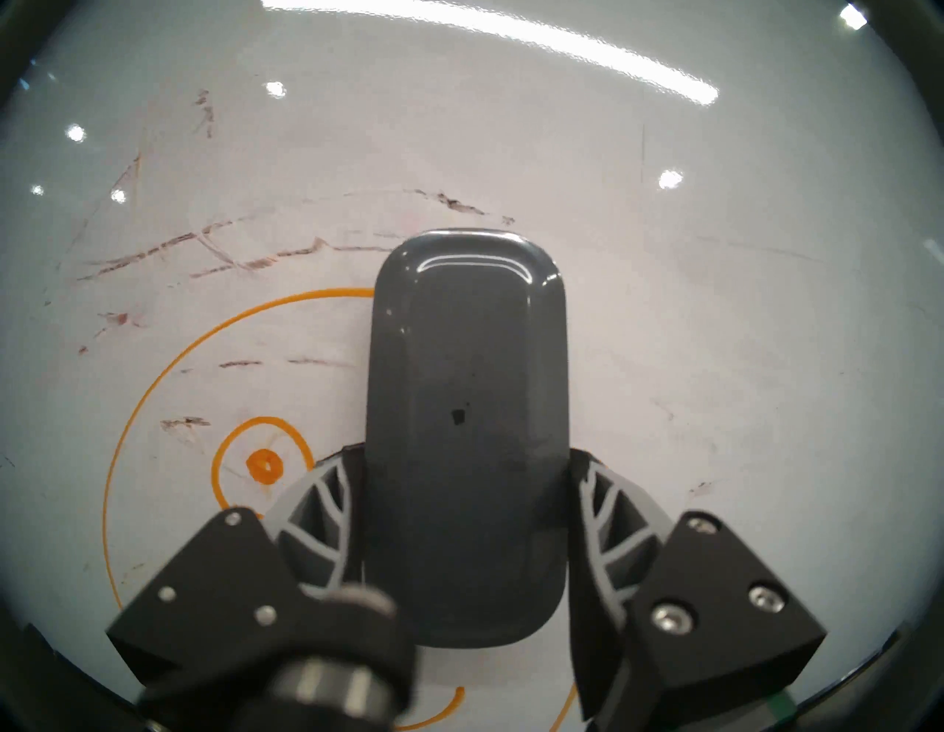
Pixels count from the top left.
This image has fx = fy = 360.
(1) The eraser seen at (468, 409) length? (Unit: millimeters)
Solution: ~129 mm
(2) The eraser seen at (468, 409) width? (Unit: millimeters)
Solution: ~60 mm
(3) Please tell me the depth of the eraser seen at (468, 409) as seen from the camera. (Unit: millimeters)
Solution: ~102 mm
